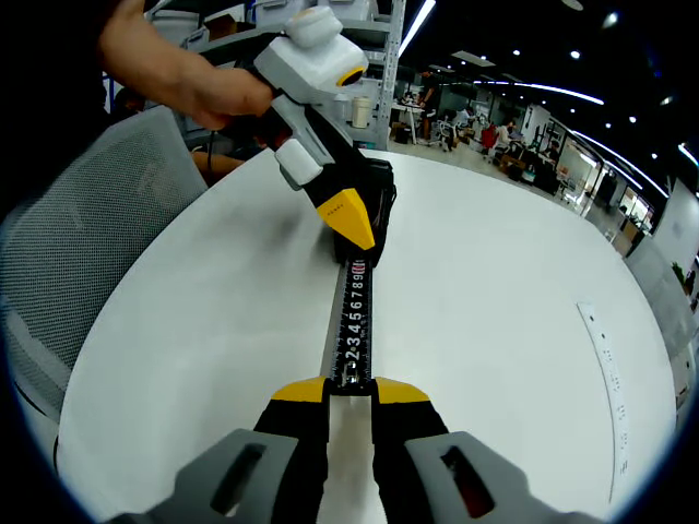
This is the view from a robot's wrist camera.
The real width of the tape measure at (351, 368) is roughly 2 centimetres.
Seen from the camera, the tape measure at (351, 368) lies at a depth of 12 centimetres.
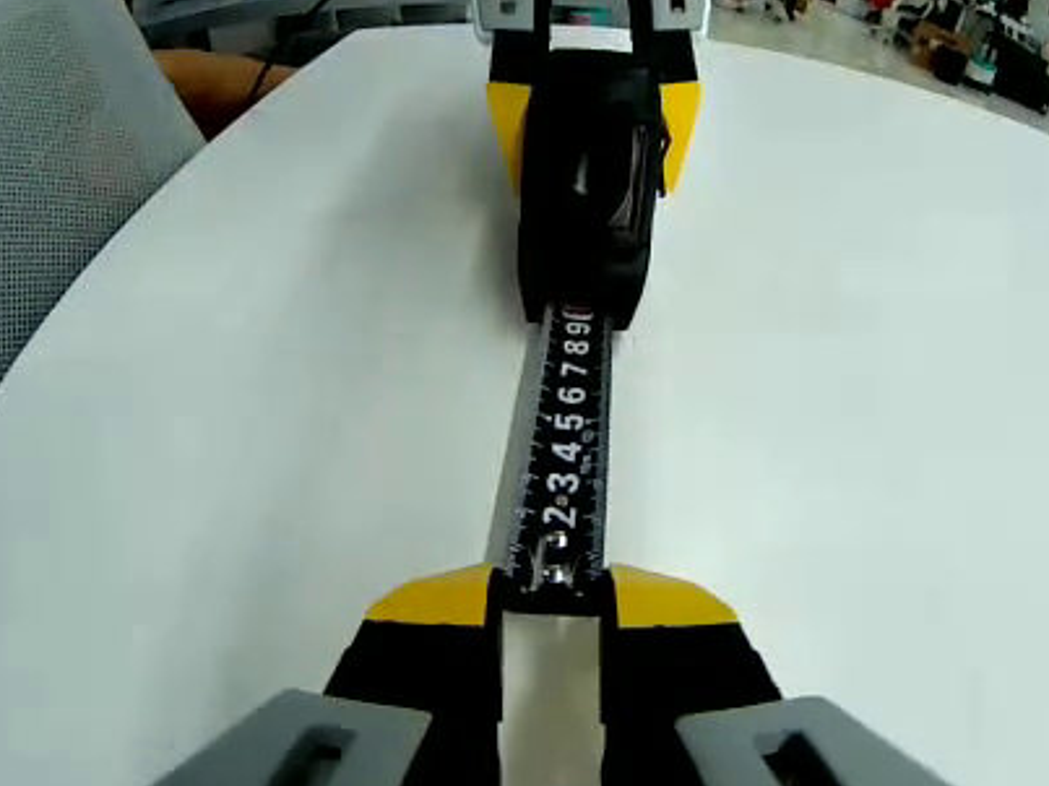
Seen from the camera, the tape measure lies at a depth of 13 centimetres.
